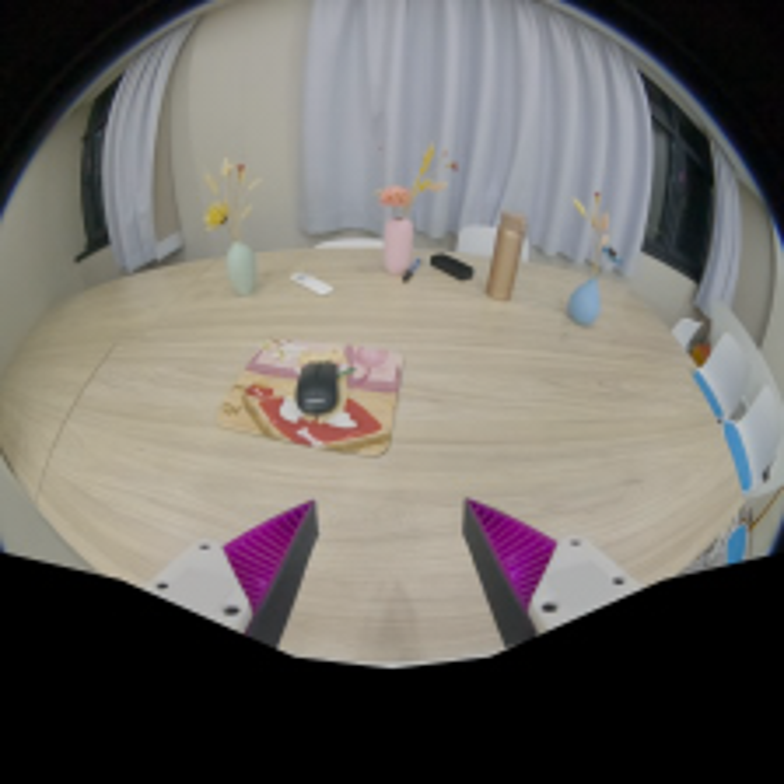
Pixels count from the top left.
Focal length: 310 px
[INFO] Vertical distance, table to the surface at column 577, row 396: 0 in
